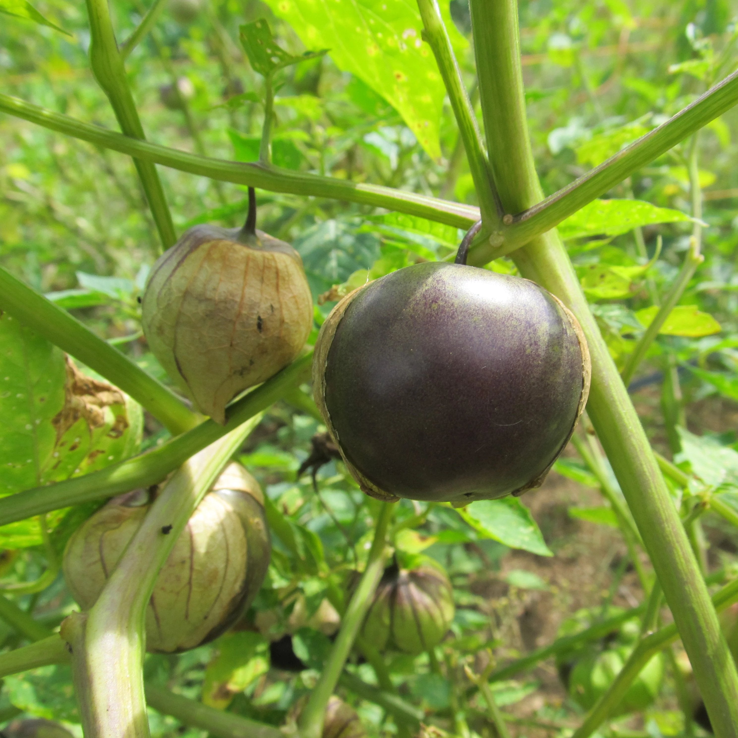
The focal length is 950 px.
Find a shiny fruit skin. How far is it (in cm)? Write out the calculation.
Pixel: (451, 382)
Endpoints: (313, 384), (588, 380)
Size in pixels = √((588 - 313)² + (384 - 380)²) = 275 px
Real size ≈ 5.4 cm
Distance = focal length · real size / size in pixels = 950 · 5.4 / 275 = 18.7 cm
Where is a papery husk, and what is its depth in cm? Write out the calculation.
Pixel: (190, 565)
Endpoints: (66, 580), (270, 546)
Size in pixels = √((270 - 66)² + (580 - 546)²) = 207 px
Real size ≈ 5.3 cm
Distance = focal length · real size / size in pixels = 950 · 5.3 / 207 = 24.3 cm
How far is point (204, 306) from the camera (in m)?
0.222
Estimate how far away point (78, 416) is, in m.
0.240
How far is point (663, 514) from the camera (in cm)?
19.8
